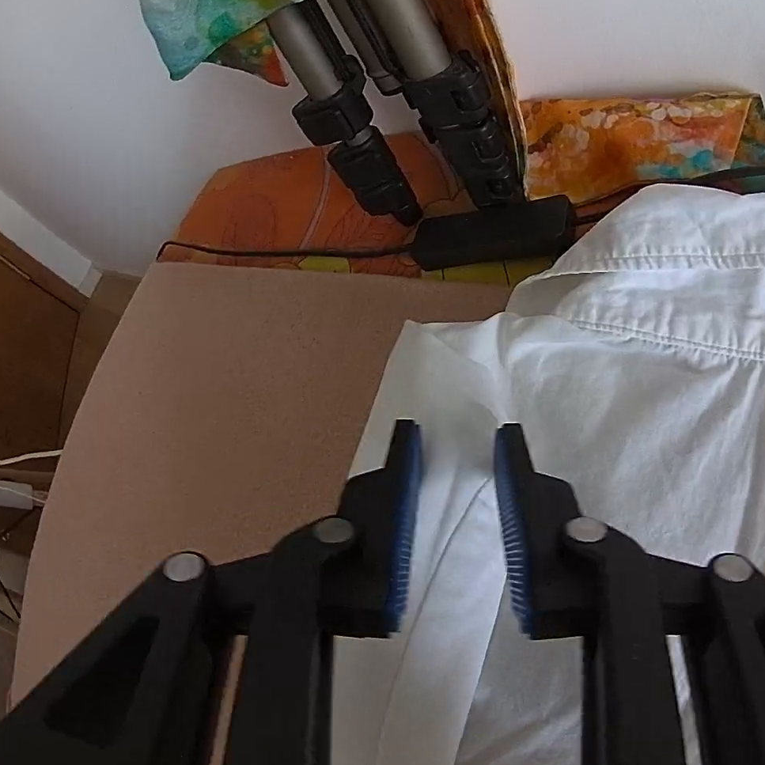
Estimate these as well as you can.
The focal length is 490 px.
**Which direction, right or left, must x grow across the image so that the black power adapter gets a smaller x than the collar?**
right

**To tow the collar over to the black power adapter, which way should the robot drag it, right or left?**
left

